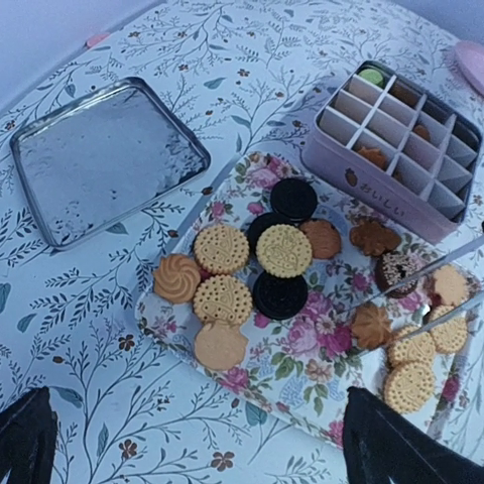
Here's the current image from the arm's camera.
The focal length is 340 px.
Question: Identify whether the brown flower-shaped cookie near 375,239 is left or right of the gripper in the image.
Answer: right

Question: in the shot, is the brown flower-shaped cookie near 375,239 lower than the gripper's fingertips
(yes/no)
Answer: no

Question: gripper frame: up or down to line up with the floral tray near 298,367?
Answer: down

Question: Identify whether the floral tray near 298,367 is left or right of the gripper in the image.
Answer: right

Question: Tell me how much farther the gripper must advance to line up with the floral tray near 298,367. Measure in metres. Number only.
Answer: 0.128

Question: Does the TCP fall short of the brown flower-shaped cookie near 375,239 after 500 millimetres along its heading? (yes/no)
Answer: no

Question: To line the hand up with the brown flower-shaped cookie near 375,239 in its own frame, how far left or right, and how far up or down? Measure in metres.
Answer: right 0.168 and down 0.042

